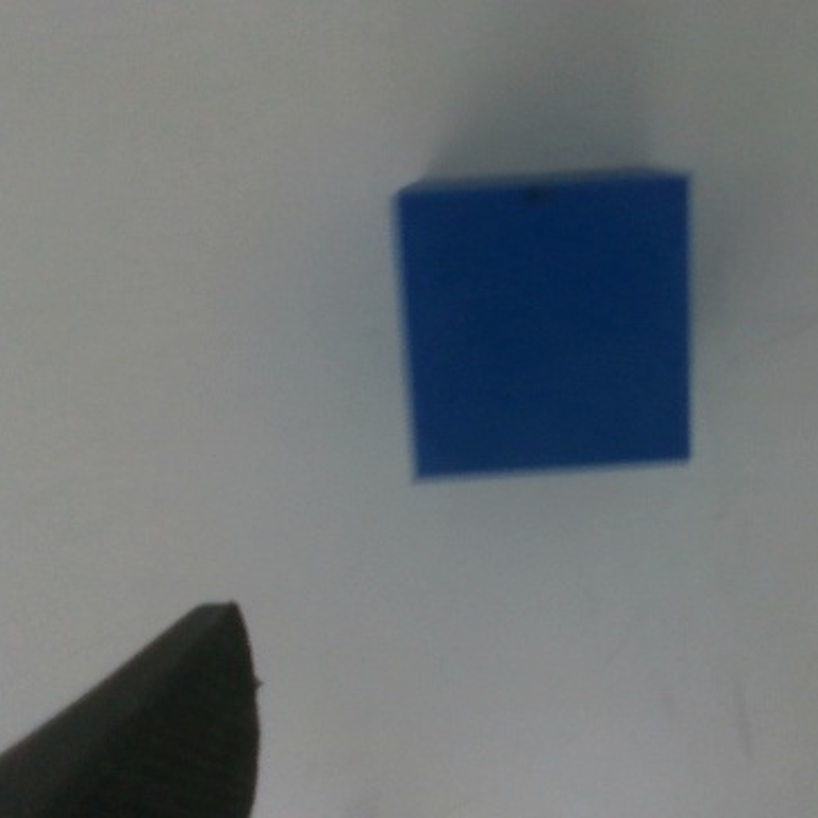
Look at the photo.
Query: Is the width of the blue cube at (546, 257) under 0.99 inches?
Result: No.
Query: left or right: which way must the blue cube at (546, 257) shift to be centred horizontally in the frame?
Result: left
